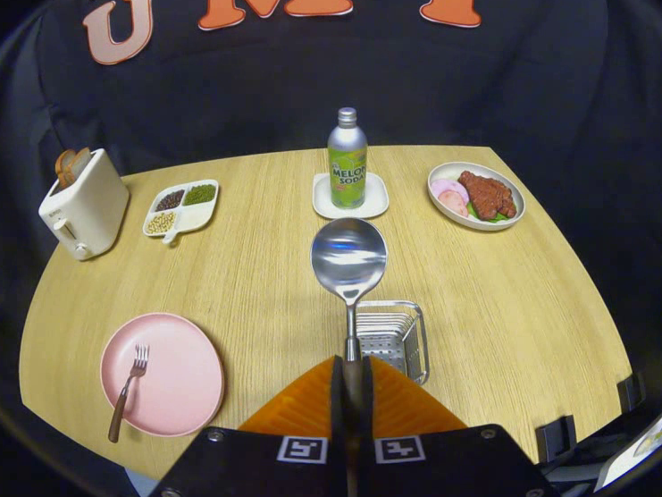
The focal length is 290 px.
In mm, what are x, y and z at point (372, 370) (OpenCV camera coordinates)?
(18, 64, 122)

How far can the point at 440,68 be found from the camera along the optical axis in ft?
1.736

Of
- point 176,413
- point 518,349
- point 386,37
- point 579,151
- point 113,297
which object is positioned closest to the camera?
point 176,413

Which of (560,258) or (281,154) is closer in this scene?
(560,258)

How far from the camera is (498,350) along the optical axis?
326mm

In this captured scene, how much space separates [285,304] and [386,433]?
1.101 feet

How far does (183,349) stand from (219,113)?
638mm

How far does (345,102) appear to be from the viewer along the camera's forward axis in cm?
62.6

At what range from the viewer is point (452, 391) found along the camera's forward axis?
29.6 centimetres

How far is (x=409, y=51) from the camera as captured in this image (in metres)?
0.498

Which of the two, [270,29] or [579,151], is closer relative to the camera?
[270,29]

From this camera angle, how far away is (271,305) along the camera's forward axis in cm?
39.9

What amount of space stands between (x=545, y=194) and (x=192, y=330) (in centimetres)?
107.1

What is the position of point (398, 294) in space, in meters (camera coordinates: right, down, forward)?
(0.093, 0.075, 0.399)

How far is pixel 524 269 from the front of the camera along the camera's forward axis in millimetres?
407

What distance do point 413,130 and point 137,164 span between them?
86.3 centimetres

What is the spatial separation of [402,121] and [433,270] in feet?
1.580

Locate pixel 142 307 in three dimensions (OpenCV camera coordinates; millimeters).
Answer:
(-311, 111, 401)

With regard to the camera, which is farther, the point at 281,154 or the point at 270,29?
the point at 281,154

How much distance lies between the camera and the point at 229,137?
2.324 ft

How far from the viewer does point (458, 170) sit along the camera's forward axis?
552mm

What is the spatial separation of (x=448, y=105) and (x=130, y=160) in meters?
0.978

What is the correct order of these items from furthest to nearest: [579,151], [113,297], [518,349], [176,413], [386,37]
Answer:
[579,151]
[386,37]
[113,297]
[518,349]
[176,413]
